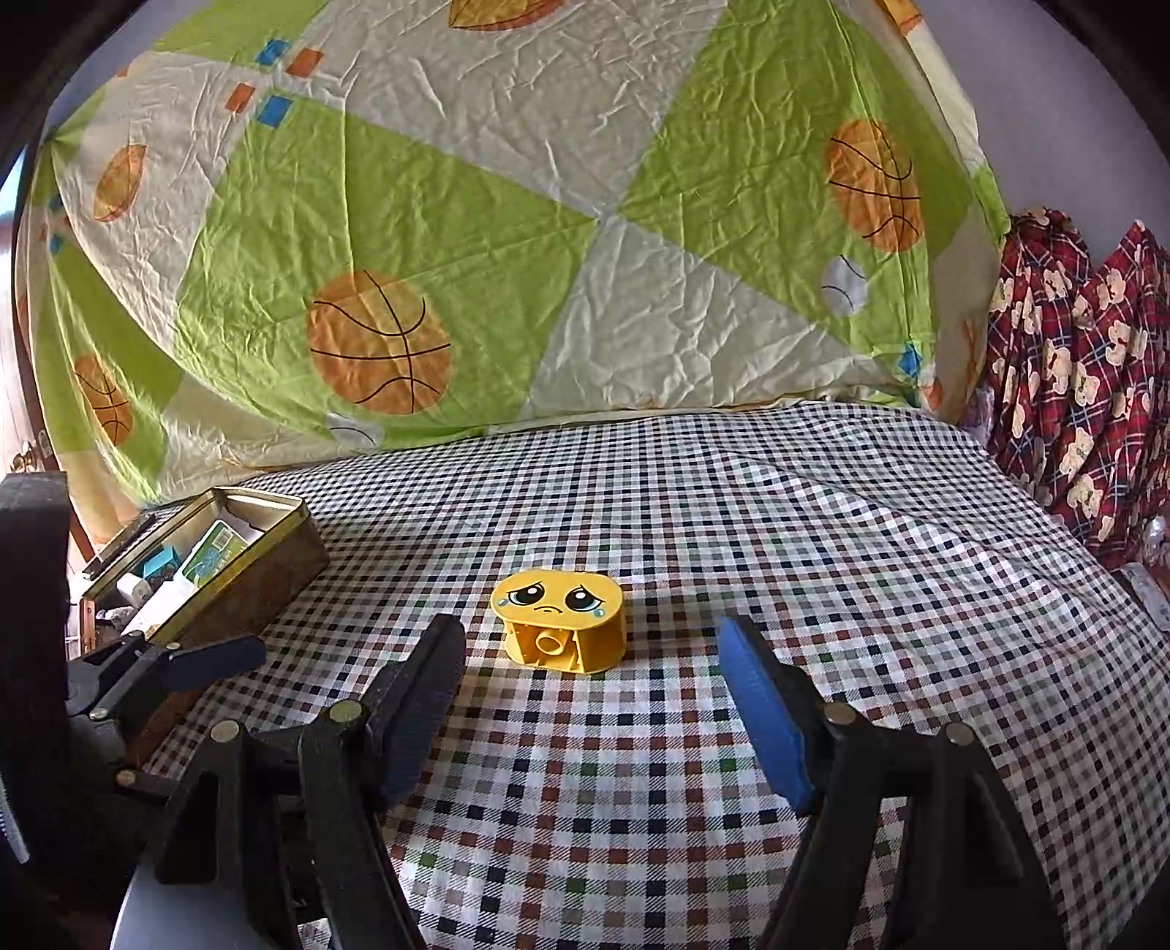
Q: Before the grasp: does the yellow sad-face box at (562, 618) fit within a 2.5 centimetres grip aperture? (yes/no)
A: No.
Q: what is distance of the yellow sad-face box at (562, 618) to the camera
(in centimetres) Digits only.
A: 18.8
